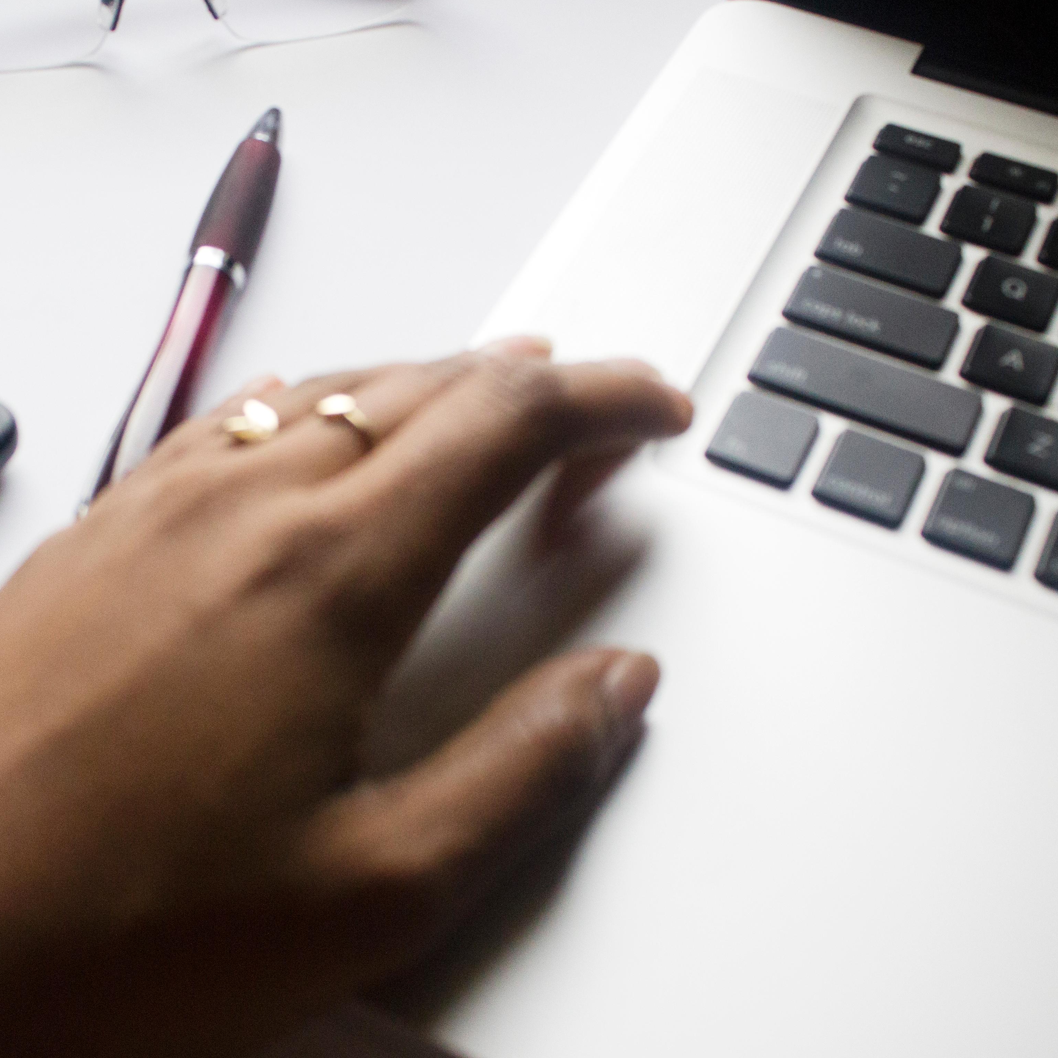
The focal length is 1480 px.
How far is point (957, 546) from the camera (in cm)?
25.3
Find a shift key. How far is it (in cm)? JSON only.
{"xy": [869, 389], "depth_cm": 26.6}
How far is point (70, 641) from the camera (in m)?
0.231
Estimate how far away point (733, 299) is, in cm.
28.2
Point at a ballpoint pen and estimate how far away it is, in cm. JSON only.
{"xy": [201, 298], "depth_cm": 30.7}
